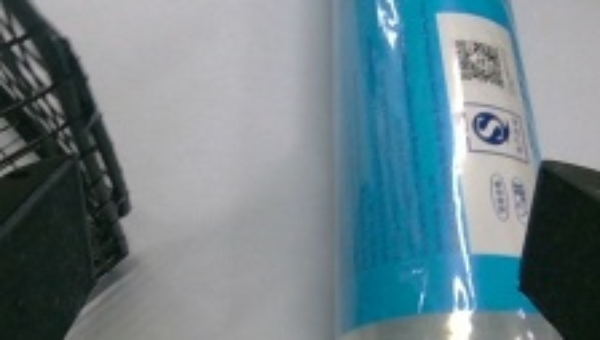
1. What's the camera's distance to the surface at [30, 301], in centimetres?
7.9 cm
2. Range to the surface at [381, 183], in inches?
6.2 in
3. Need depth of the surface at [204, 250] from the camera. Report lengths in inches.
7.5 in
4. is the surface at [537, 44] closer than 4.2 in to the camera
nope
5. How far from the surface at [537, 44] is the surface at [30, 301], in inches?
9.2 in
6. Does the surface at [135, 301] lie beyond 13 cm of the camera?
yep
